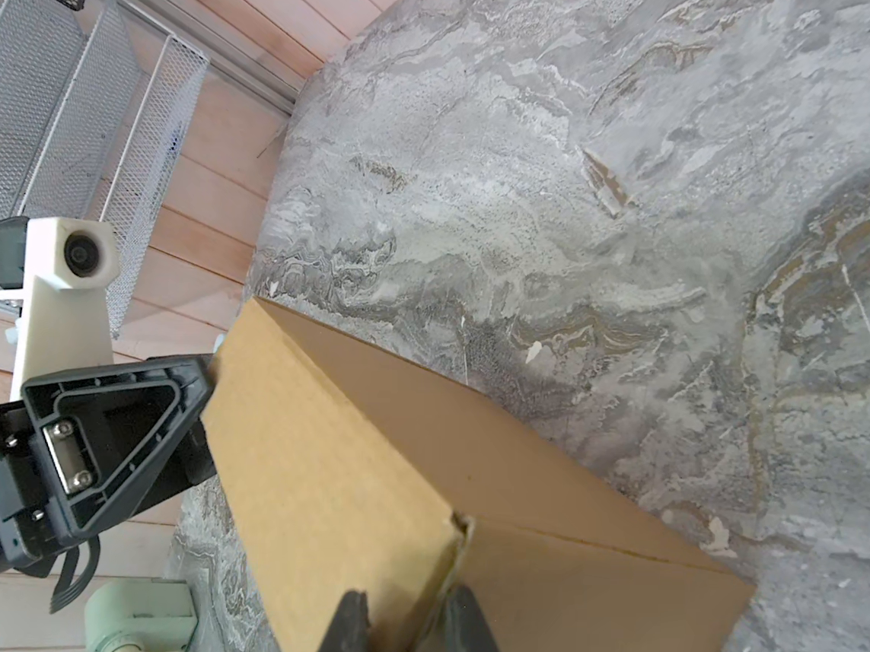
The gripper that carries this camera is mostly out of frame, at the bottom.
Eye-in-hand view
If we only count the gripper's forward direction, how far is the box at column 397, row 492 from the fingertips? I need it in metres. Round it.
About 0.02 metres
Looking at this wrist-camera photo, should the end effector go up or down to be pointed right at the box?
Up
